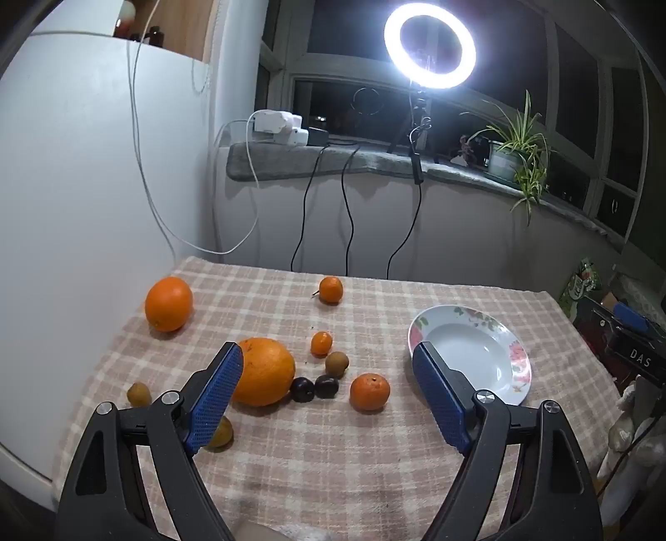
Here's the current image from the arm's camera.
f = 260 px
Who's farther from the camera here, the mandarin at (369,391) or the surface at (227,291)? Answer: The surface at (227,291) is more distant.
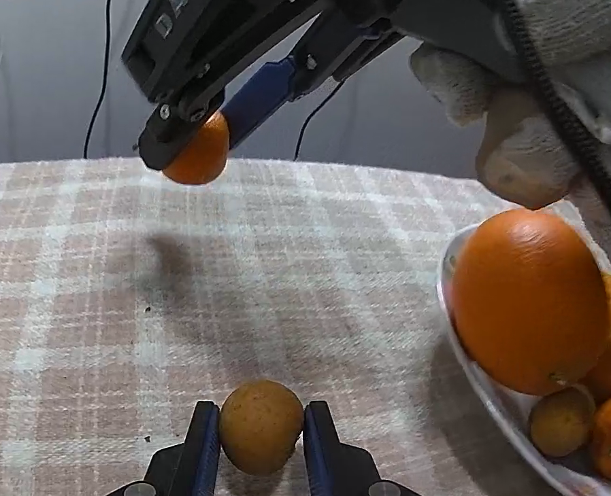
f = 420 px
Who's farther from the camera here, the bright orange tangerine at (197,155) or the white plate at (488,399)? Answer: The bright orange tangerine is more distant.
